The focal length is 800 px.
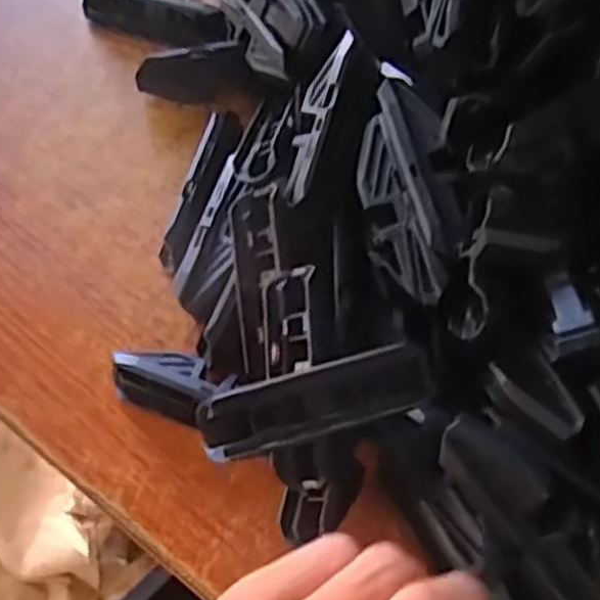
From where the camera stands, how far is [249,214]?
30.3 centimetres

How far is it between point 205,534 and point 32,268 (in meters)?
0.133

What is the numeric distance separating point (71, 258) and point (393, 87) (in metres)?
0.148

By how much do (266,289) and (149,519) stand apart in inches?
3.62

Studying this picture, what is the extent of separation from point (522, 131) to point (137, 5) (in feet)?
0.705

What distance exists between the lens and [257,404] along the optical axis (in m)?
0.253

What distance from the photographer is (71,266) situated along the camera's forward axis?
331 millimetres

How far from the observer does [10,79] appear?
1.241 feet

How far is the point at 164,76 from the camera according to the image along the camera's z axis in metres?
0.354

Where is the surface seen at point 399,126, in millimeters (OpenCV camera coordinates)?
(35, -61, 282)

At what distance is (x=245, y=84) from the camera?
1.182 ft

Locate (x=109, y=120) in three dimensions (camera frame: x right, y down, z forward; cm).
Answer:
(-8.6, -8.1, 36.6)

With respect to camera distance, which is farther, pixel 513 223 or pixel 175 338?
pixel 175 338

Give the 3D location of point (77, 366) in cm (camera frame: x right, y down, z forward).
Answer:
(-8.7, 2.6, 31.1)

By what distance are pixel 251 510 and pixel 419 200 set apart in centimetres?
12.4

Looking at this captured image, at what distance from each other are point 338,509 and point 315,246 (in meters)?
0.093

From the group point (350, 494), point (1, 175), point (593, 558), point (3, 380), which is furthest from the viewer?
point (1, 175)

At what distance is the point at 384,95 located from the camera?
28.6 centimetres

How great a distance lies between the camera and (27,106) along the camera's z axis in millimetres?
371

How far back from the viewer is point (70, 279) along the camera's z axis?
1.077 feet

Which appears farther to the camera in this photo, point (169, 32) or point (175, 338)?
point (169, 32)

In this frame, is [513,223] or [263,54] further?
[263,54]

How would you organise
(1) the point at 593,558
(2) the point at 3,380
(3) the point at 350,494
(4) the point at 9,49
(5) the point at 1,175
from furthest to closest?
(4) the point at 9,49 → (5) the point at 1,175 → (2) the point at 3,380 → (3) the point at 350,494 → (1) the point at 593,558
